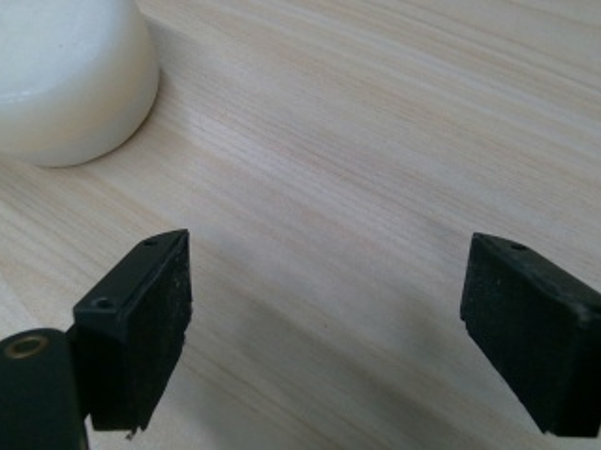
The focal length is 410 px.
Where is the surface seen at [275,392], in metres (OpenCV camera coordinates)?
(-0.007, 0.046, 0.111)

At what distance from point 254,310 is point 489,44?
127 millimetres

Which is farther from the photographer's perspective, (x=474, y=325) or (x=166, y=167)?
(x=166, y=167)

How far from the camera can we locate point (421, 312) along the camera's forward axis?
118mm

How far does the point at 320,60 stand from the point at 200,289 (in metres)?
0.092

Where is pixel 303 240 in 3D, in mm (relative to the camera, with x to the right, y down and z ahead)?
(1, 5, 125)

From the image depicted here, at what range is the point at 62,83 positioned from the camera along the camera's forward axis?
108 mm

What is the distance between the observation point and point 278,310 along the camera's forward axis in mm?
118

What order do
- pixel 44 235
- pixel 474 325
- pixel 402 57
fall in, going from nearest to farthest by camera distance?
pixel 474 325 → pixel 44 235 → pixel 402 57

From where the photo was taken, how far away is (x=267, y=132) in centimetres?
13.9

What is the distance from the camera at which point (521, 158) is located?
0.134 metres

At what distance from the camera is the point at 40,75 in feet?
0.353

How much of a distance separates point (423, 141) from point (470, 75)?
33mm

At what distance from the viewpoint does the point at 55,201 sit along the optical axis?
13.1 centimetres

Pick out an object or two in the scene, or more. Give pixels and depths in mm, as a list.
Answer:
- soap [30, 75]: 107 mm

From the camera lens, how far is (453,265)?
122mm

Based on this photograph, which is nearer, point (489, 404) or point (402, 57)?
point (489, 404)

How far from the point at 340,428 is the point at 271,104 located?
10.5 cm
